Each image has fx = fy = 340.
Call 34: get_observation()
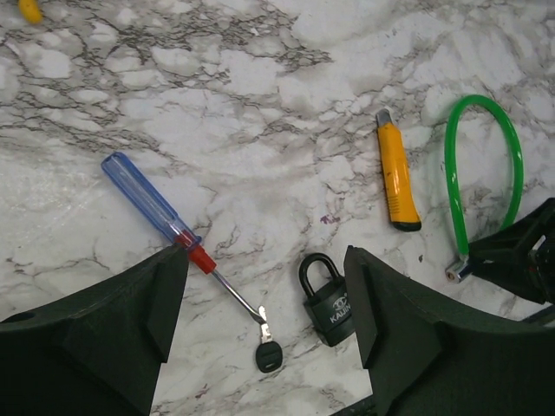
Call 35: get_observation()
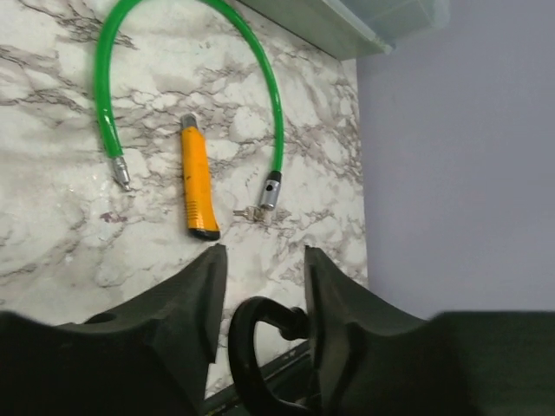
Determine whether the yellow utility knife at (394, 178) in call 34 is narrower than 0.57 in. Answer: no
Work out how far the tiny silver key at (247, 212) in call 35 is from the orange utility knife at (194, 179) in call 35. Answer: ~4.3 in
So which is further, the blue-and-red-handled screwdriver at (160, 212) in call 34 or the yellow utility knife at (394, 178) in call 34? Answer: the yellow utility knife
